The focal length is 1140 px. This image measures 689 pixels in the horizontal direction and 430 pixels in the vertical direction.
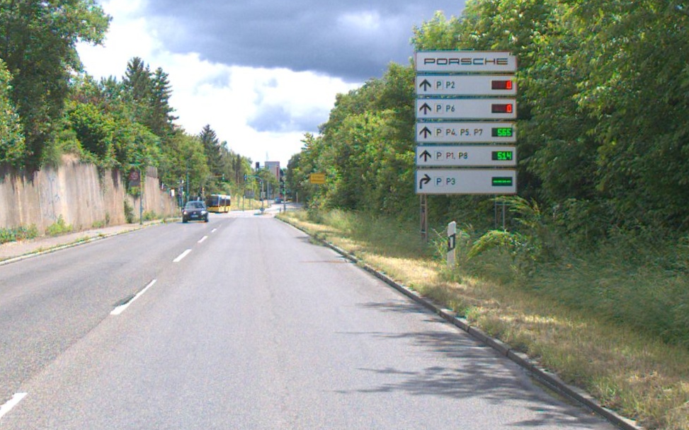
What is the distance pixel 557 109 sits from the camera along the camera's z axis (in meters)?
24.7

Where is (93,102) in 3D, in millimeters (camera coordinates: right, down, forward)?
(-15769, -6788, 71189)

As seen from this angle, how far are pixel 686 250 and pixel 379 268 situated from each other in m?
7.78

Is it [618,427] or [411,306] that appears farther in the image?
[411,306]

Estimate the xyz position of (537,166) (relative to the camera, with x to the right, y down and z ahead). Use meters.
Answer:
(4.23, -1.01, 25.38)

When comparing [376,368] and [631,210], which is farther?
[631,210]

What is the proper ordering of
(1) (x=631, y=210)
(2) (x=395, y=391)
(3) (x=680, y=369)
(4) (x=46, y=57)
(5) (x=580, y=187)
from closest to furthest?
(2) (x=395, y=391) < (3) (x=680, y=369) < (1) (x=631, y=210) < (5) (x=580, y=187) < (4) (x=46, y=57)

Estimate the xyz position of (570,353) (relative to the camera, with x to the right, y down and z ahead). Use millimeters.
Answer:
(1983, 1168, 10227)

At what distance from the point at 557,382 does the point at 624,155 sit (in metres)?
11.6

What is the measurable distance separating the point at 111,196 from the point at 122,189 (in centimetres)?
657

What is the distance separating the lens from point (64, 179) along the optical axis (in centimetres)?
5069

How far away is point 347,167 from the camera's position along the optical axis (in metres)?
73.2

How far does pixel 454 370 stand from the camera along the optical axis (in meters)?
10.3

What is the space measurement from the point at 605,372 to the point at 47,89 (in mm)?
35761

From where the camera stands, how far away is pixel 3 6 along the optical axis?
46310mm

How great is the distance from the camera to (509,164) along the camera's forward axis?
93.0 ft

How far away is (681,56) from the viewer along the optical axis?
56.2 ft

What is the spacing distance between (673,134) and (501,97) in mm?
9472

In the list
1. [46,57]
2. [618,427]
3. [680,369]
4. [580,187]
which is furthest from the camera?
[46,57]

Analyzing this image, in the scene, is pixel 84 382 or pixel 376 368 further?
pixel 376 368

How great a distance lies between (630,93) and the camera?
775 inches

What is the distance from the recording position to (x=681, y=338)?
12453 millimetres

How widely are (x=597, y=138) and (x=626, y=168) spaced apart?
123 inches
